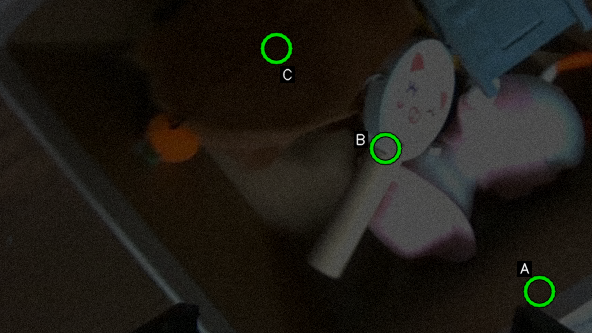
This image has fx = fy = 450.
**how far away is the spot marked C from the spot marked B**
roughly 55mm

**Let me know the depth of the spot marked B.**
About 168mm.

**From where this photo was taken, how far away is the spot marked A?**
It's roughly 151mm from the lens.

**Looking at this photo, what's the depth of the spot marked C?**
Approximately 154mm.

